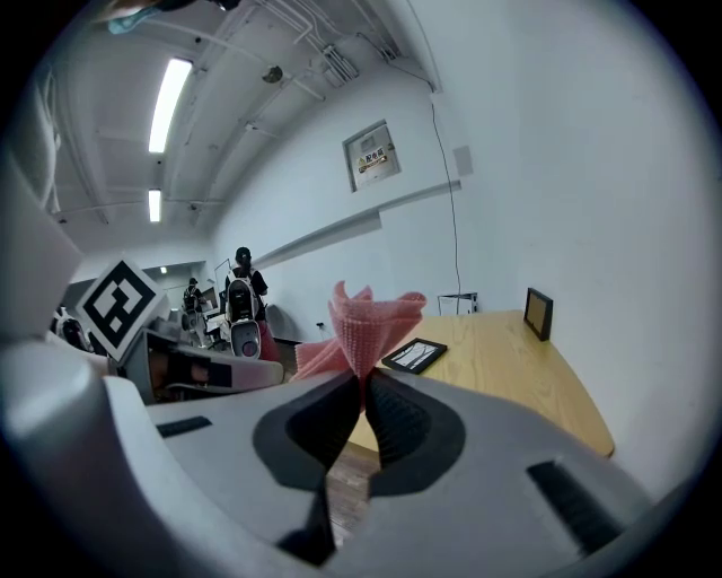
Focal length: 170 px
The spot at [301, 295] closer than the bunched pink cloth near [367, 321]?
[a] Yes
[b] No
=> b
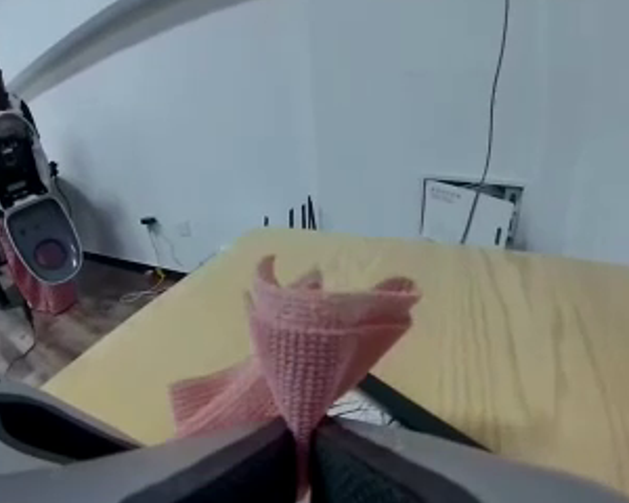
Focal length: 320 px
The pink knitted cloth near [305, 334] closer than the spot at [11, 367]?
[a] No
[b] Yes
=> b
